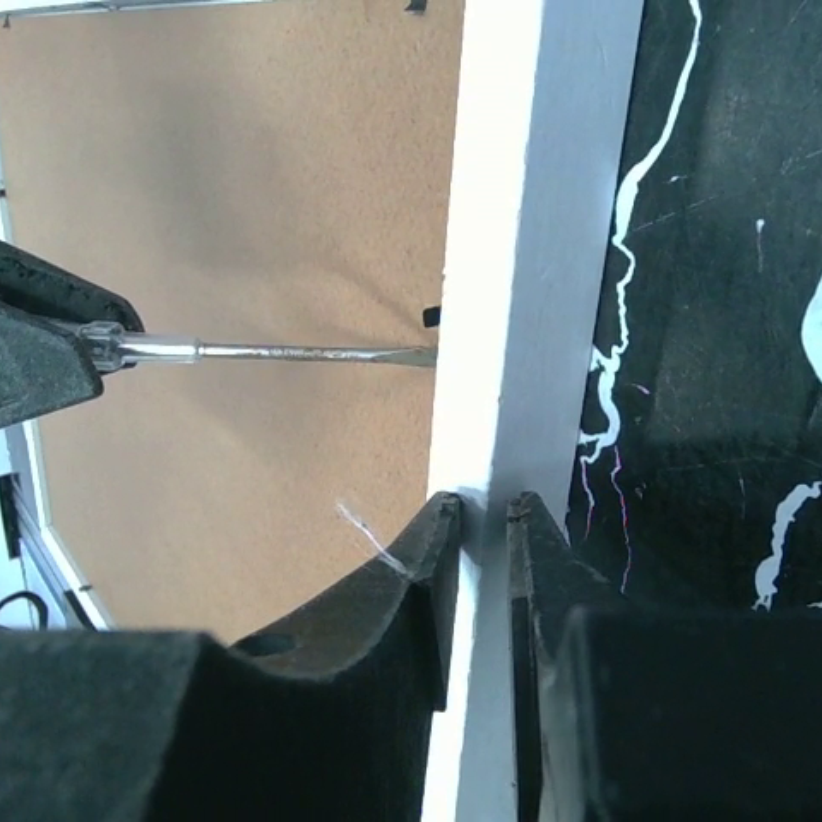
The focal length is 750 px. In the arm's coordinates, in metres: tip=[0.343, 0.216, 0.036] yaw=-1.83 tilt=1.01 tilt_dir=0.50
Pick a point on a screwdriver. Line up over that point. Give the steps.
Screwdriver: at (117, 346)
Where the gripper would land: (560, 483)
Error right in the picture: about -0.053 m
Error up in the picture: about 0.032 m
Picture right, in the arm's axes = (cos(yaw), sin(yaw)) = (cos(-1.83), sin(-1.83)) = (-0.256, -0.967)
Picture up, in the arm's axes = (-sin(yaw), cos(yaw)) = (0.967, -0.256)
Move = error right * picture right + error up * picture up = -0.053 * (-0.256, -0.967) + 0.032 * (0.967, -0.256) = (0.045, 0.043) m
Goal = tip + move = (0.343, 0.216) + (0.045, 0.043) = (0.388, 0.259) m
Distance to move = sqrt(0.045^2 + 0.043^2) = 0.062 m
Lined up to begin with (within 0.02 m)? 0.062 >= 0.02, so no
